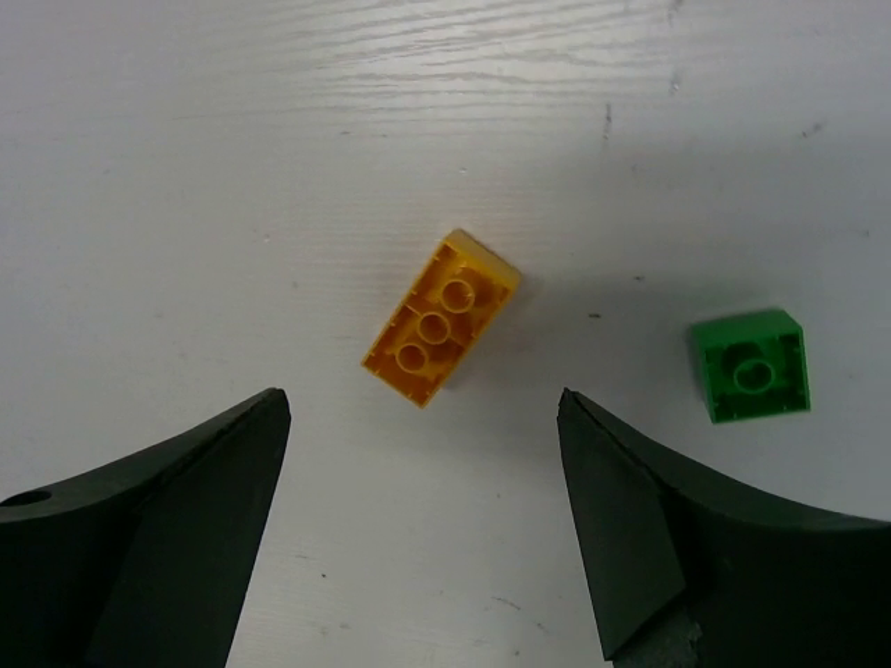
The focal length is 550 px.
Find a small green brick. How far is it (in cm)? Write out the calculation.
Position in the image: (753, 365)
Opposite edges: (743, 314), (760, 416)
Span in the image = √((760 − 743)² + (416 − 314)²) = 103 px
Real span ≈ 3.6 cm
Distance from the camera = focal length × real span ÷ span in the image = 550 × 3.6 ÷ 103 = 19.2 cm
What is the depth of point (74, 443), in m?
0.31
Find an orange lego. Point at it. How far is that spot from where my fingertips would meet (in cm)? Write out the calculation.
Where the fingertips would meet: pixel (422, 403), depth ≈ 14.9 cm
Orange lego: pixel (465, 284), depth ≈ 19.4 cm
Ahead = object depth − fingertip depth = 19.4 − 14.9 = 4.5 cm
Right of the fingertips ≈ 1.3 cm
Down from the fingertips ≈ -3.7 cm
Straight-line distance = √(ahead² + right² + down²) = √(4.5² + 1.3² + (-3.7)²) = 6.0 cm
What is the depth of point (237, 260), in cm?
23.8
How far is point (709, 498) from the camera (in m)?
0.08
